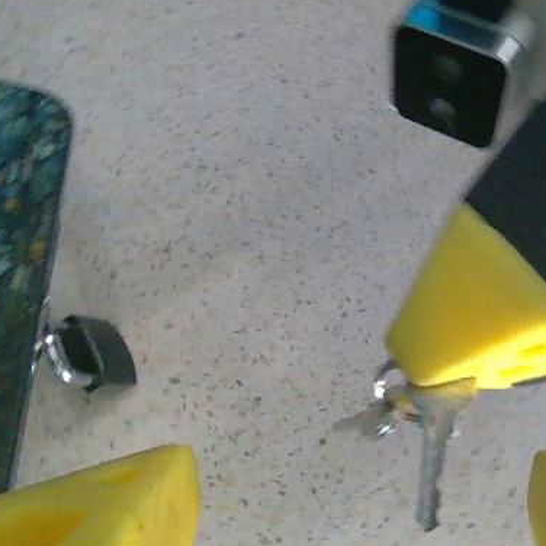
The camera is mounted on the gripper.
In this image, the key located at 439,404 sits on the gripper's right.
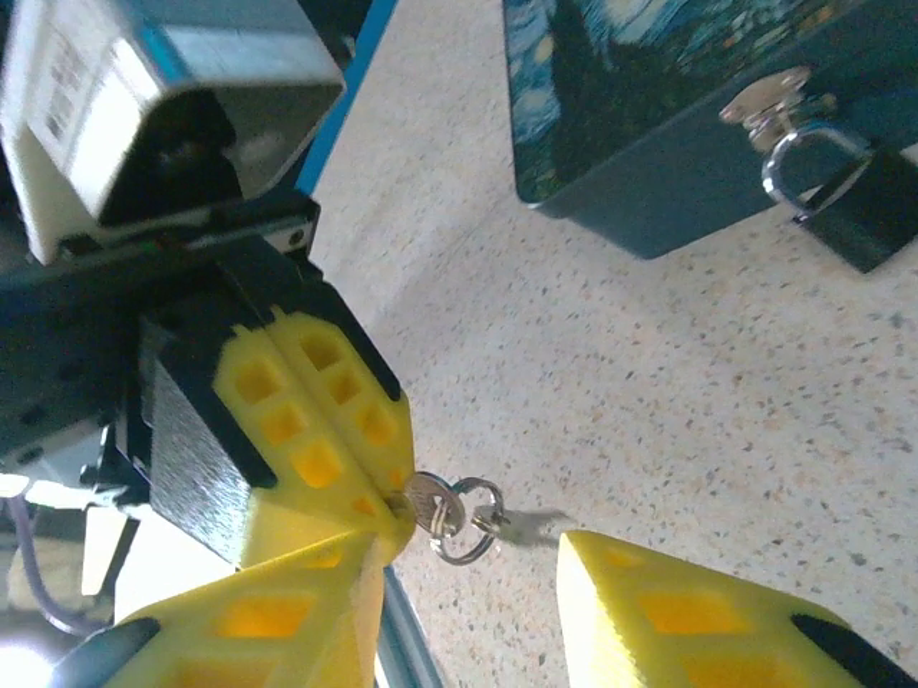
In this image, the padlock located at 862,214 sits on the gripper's right.
